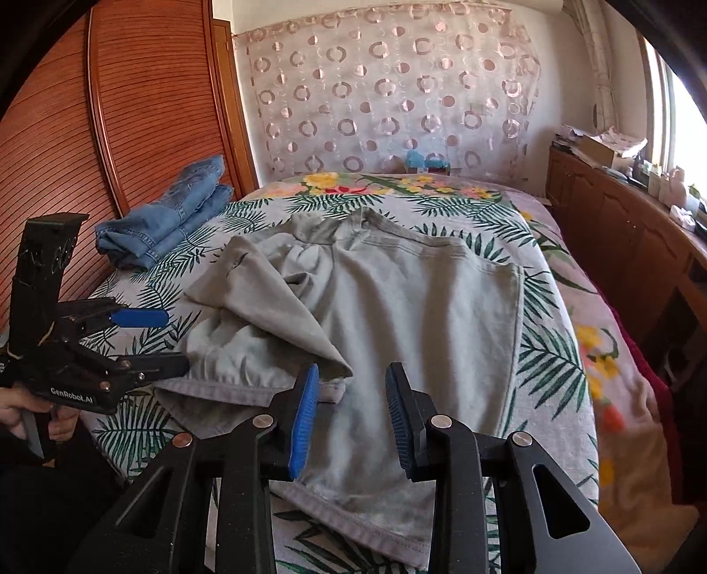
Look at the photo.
Input: farther from camera: the spot at (560, 195) or the spot at (146, 115)?
Output: The spot at (560, 195) is the farther one.
Input: Checking: how far is the spot at (541, 216) from my camera right now?
Output: About 1.04 meters from the camera.
Input: How far away from the viewer does the spot at (319, 94) sit?
Output: Close to 1.85 meters.
